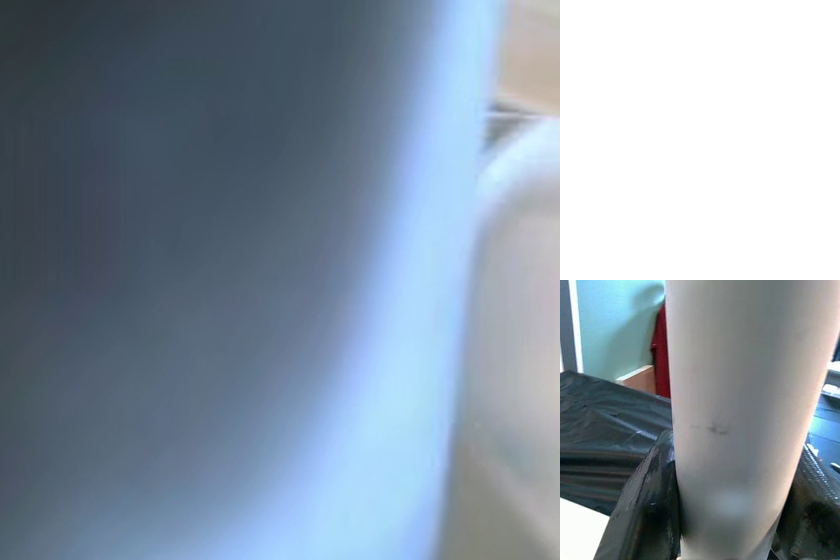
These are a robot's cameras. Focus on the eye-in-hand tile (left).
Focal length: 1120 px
The 3D distance between pixel (138,476) and pixel (110,83) comes to 2.3 cm.
distance from pixel (86,239) to pixel (116,500) is roughly 1.5 cm
Relative to the camera, pixel (116,500) sits at a depth of 6.4 cm.
Pixel (218,432) has a depth from the camera of 6.7 cm.
Relative to the camera, pixel (12,25) sits at a depth of 6.4 cm.
distance from pixel (59,555) to pixel (218,432) is roughly 1.2 cm
The z-distance from the camera to pixel (110,83) is 6.5 cm.
